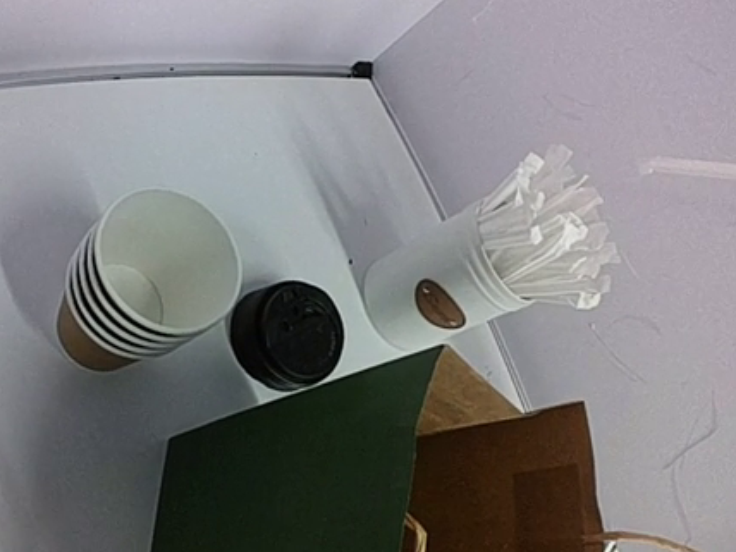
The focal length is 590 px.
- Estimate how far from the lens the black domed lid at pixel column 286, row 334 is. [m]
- approximately 0.462 m
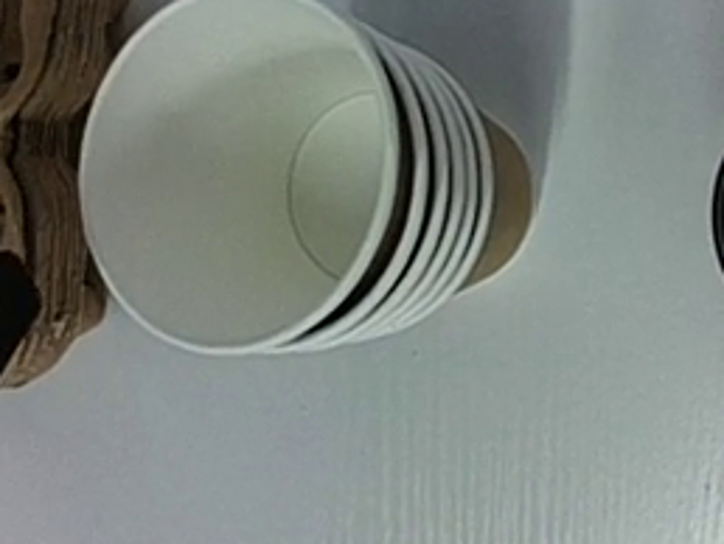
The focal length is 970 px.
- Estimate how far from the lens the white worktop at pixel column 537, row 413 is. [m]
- approximately 0.353 m
